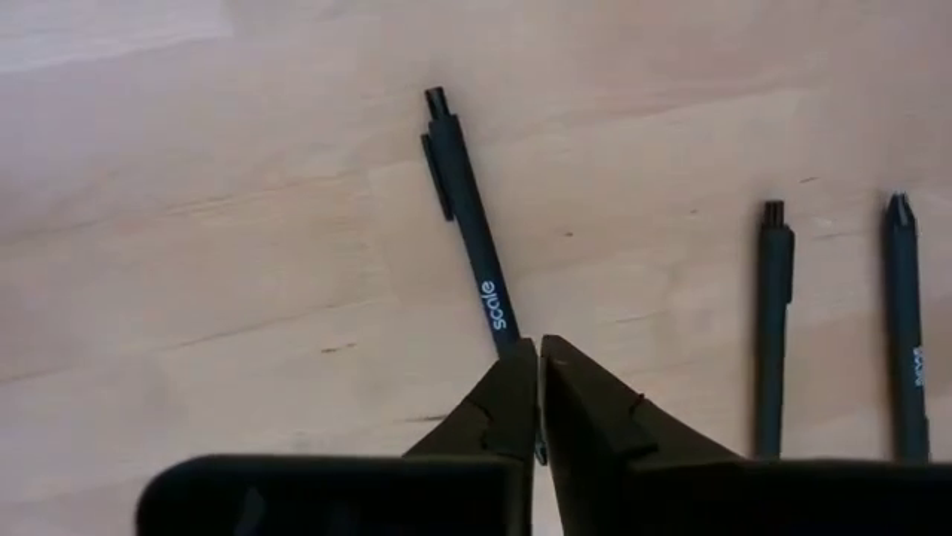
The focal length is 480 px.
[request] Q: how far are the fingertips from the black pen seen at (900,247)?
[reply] 17.4 centimeters
